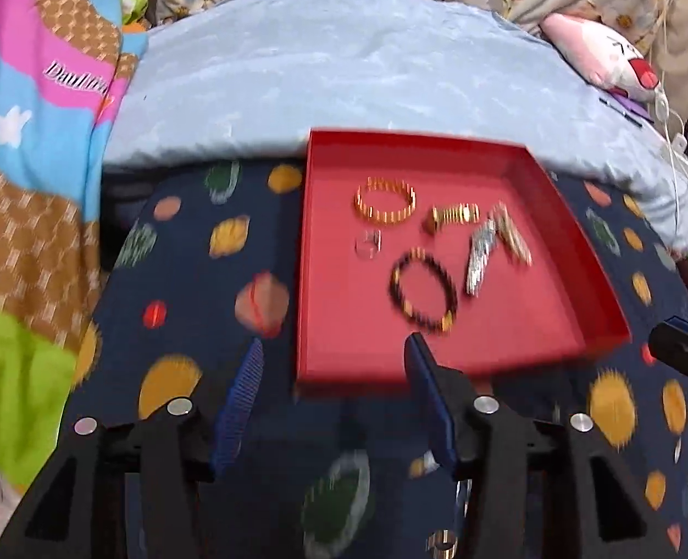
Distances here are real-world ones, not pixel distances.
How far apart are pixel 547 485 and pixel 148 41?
0.86m

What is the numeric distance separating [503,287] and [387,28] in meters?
0.67

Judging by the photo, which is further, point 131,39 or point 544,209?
point 131,39

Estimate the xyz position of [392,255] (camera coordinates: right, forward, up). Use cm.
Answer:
(4.0, 28.0, 2.0)

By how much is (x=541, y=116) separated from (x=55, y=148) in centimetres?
66.3

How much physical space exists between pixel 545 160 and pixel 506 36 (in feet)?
2.42

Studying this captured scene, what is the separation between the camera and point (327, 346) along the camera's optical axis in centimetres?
22.9

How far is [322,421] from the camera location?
0.20m

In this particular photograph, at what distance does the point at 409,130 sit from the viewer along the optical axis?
34.0cm

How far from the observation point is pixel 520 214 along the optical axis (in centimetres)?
32.2

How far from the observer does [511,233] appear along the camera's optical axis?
0.29m

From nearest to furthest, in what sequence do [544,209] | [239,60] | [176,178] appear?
[544,209] → [176,178] → [239,60]

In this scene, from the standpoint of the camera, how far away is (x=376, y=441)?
0.635 ft

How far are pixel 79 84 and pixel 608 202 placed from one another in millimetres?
747

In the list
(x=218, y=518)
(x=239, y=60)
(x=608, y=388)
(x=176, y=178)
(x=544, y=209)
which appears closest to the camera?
(x=218, y=518)

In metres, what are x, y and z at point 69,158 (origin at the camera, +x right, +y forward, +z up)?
(-0.302, 0.263, 0.126)

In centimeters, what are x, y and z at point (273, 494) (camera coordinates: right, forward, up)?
(-4.0, 17.0, -13.0)

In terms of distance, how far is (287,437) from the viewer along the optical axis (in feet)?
0.63

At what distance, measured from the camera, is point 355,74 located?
16.40 inches

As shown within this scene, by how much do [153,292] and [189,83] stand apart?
318 mm

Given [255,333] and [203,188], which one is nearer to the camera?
[255,333]

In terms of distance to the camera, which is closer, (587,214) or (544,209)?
(544,209)

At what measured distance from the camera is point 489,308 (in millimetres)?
254
